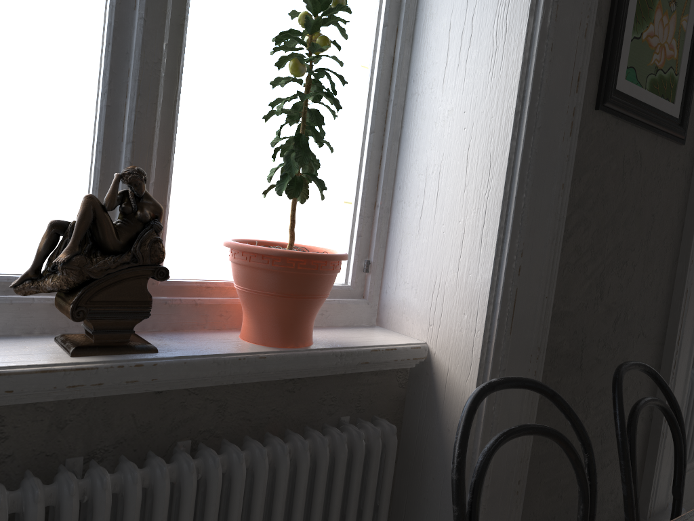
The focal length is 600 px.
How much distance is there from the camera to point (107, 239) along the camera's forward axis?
1.02m

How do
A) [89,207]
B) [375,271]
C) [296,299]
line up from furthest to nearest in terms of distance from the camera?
[375,271] → [296,299] → [89,207]

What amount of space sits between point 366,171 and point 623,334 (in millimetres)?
917

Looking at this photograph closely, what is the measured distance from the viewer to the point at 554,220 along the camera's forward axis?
1.43 m

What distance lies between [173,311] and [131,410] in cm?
25

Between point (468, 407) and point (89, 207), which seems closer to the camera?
point (89, 207)

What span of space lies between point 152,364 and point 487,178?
2.67 ft

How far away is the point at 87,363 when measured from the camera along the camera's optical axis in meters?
0.98

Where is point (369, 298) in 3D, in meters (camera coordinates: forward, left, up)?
(1.62, 0.01, -0.10)

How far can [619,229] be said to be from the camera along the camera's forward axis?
1695 mm

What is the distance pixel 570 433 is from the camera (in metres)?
1.68

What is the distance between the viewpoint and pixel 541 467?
1601 mm

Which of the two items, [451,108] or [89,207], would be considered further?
[451,108]

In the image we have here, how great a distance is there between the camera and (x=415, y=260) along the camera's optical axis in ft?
5.05

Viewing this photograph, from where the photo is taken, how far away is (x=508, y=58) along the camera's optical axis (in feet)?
4.41

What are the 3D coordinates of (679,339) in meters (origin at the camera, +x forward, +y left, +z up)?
(1.98, -1.01, -0.26)

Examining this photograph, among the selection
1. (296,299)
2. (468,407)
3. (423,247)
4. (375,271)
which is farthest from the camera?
(375,271)

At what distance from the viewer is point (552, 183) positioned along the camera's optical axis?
1.41m

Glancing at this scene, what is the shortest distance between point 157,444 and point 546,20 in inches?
46.7

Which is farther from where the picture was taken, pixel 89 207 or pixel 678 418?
pixel 678 418

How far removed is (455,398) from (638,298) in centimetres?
77

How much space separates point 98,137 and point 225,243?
313 mm

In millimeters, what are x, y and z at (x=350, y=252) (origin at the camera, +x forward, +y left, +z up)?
(1630, 60, 23)
